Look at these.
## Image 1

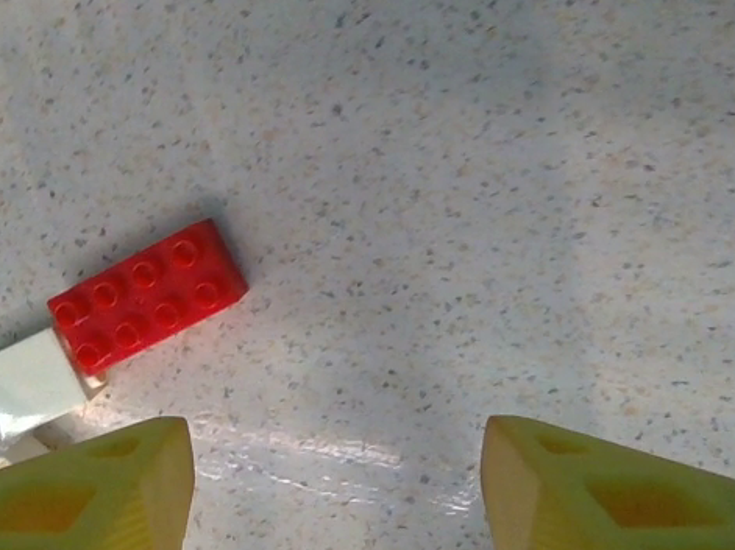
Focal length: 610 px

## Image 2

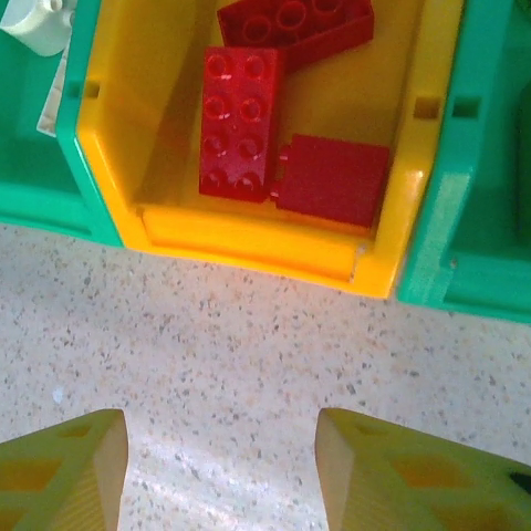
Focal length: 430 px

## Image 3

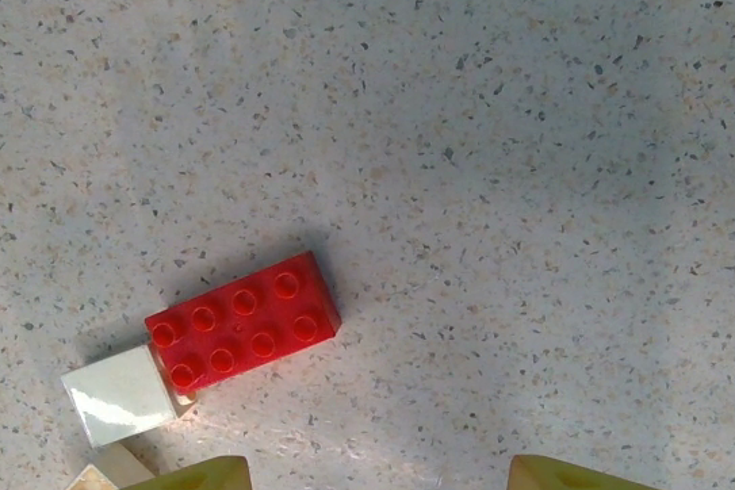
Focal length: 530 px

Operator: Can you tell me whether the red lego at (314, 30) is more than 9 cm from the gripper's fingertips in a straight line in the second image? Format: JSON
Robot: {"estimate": true}
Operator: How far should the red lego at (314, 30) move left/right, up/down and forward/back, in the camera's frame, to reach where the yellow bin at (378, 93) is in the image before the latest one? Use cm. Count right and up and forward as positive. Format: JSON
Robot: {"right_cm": 3.0, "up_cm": -2.7, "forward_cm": 0.3}
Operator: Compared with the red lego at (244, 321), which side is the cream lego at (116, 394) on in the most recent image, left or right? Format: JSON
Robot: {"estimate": "left"}
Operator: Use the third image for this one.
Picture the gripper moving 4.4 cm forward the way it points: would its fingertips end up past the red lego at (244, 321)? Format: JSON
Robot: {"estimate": false}
